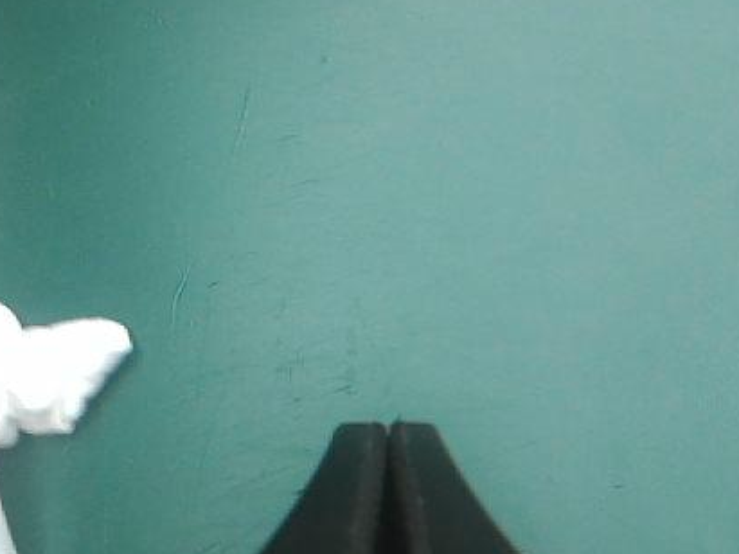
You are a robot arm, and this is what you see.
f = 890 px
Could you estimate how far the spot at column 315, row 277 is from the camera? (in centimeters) 36.3
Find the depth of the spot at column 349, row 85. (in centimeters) 37.8
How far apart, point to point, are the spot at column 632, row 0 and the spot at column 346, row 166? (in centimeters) 14.3
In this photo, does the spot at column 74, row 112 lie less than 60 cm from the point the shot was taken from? yes
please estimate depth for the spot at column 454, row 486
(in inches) 3.9
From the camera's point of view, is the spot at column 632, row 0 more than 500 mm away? no
